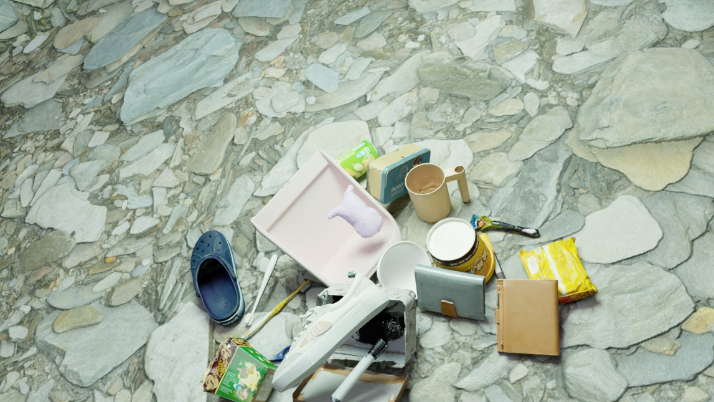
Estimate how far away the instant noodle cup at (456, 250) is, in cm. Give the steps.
Opposite edges: (427, 235), (495, 257)
True span parallel to the image plane ≈ 13.7 cm
Span in the image = √((495 − 427)² + (257 − 235)²) = 71 px
Focal length ≈ 570 px
Depth = focal length × true span ÷ span in the image = 570 × 13.7 ÷ 71 = 110.0 cm
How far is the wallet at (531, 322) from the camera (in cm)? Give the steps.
Opposite edges: (527, 279), (527, 354)
True span parallel to the image plane ≈ 13.2 cm
Span in the image = 354 − 279 = 75 px
Depth = focal length × true span ÷ span in the image = 570 × 13.2 ÷ 75 = 100.3 cm
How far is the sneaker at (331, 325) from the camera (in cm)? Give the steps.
Opposite edges: (272, 384), (380, 287)
True span parallel to the image plane ≈ 24.4 cm
Span in the image = √((380 − 272)² + (384 − 287)²) = 145 px
Depth = focal length × true span ÷ span in the image = 570 × 24.4 ÷ 145 = 95.9 cm
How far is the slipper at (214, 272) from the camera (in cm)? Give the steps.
Opposite edges: (204, 232), (227, 326)
True span parallel to the image plane ≈ 21.5 cm
Span in the image = √((227 − 204)² + (326 − 232)²) = 97 px
Depth = focal length × true span ÷ span in the image = 570 × 21.5 ÷ 97 = 126.3 cm
